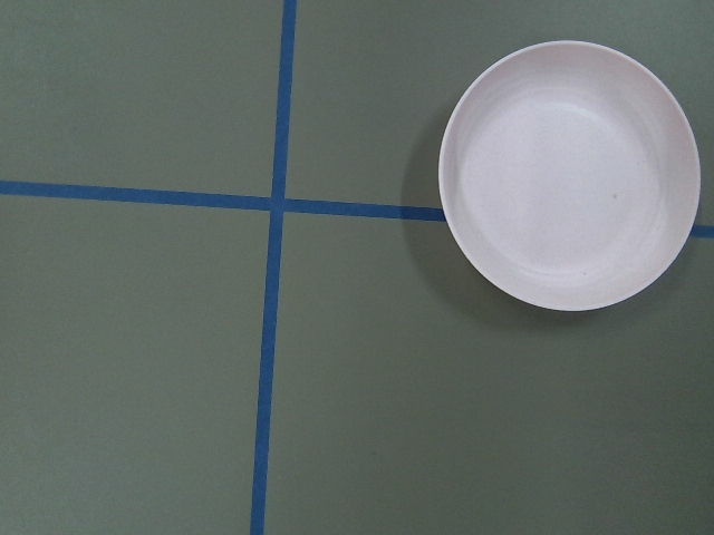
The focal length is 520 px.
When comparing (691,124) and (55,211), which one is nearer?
(55,211)

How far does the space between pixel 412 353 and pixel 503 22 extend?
0.266 metres

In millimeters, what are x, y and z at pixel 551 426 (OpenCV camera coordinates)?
(150, 121, 400)

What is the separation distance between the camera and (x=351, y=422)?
390mm

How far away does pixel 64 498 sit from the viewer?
37.3 cm

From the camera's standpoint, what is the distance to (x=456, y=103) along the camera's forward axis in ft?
1.308

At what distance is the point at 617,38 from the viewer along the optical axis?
0.406 meters

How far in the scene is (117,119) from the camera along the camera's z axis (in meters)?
0.382

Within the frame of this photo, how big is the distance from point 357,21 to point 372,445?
0.323 m

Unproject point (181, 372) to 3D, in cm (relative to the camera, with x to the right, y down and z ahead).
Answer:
(-12.9, 7.6, 38.1)

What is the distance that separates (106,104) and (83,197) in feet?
0.235

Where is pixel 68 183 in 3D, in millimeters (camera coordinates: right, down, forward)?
(-211, -63, 379)

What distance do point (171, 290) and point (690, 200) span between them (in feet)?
1.285

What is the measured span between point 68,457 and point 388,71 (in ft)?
1.218

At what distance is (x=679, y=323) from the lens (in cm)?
40.7

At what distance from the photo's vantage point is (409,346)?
1.293 feet

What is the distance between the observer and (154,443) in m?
0.379

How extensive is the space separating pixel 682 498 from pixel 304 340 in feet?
1.059

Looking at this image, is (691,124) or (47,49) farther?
(691,124)

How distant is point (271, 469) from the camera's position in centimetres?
38.5
